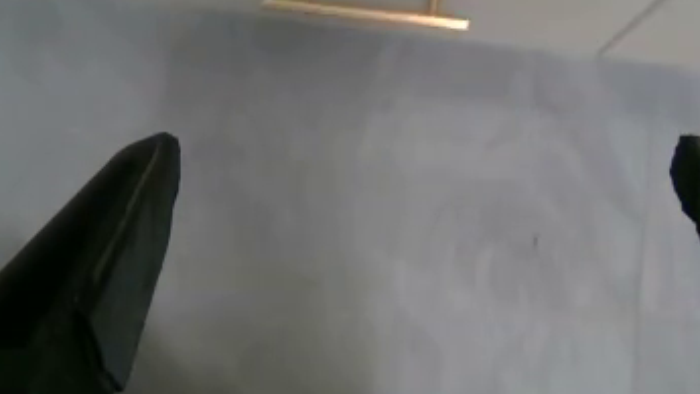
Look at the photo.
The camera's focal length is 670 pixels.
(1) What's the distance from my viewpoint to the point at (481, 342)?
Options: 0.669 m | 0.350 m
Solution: 0.669 m
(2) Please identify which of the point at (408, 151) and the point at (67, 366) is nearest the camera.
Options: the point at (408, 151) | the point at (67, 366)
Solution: the point at (67, 366)
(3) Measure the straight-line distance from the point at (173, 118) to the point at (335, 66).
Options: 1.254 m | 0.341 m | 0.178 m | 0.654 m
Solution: 0.178 m
